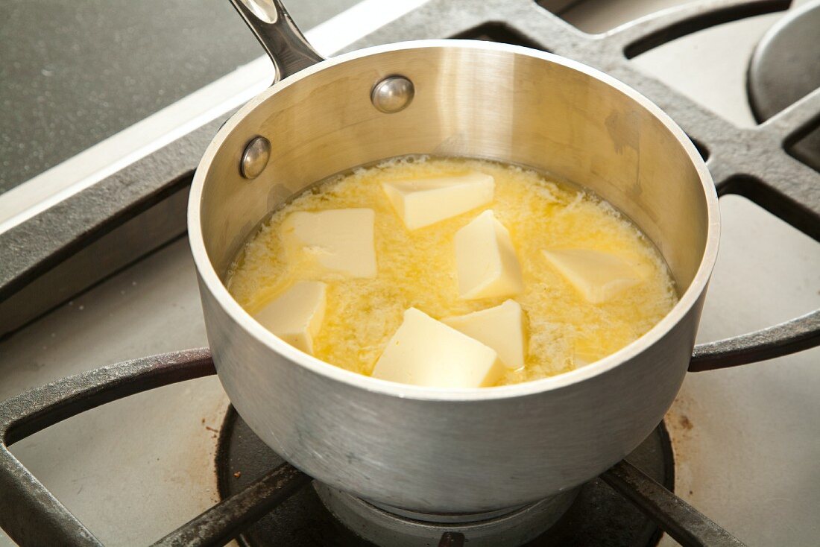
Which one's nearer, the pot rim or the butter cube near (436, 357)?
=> The pot rim.
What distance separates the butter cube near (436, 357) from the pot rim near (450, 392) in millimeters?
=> Around 65mm.
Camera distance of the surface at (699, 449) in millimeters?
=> Around 463mm.
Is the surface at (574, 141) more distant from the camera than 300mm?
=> Yes.
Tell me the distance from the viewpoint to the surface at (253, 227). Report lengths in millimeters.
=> Around 502mm.
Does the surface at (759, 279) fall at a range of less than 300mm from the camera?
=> No.
